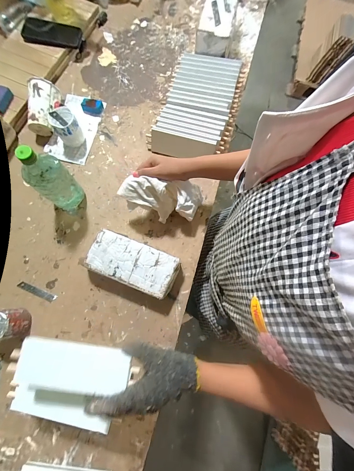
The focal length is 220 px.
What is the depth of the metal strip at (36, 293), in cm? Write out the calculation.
Edges: (17, 284), (55, 300)
Real size ~ 9.8 cm
Size in the image = sqrt((55 - 17)**2 + (300 - 284)**2) = 41 px
Distance = focal length * real size / size in the image = 220 * 9.8 / 41 = 52.6 cm
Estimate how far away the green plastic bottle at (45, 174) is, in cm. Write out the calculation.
Edges: (14, 150), (82, 203)
Real size ~ 19.6 cm
Size in the image = sqrt((82 - 14)**2 + (203 - 150)**2) = 86 px
Distance = focal length * real size / size in the image = 220 * 19.6 / 86 = 50.1 cm
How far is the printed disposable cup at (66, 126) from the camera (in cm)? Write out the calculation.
Edges: (56, 108), (76, 147)
Real size ~ 12.5 cm
Size in the image = sqrt((76 - 56)**2 + (147 - 108)**2) = 44 px
Distance = focal length * real size / size in the image = 220 * 12.5 / 44 = 62.5 cm
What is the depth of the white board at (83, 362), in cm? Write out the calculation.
Edges: (17, 360), (137, 374)
Real size ~ 19.6 cm
Size in the image = sqrt((137 - 17)**2 + (374 - 360)**2) = 121 px
Distance = focal length * real size / size in the image = 220 * 19.6 / 121 = 35.6 cm
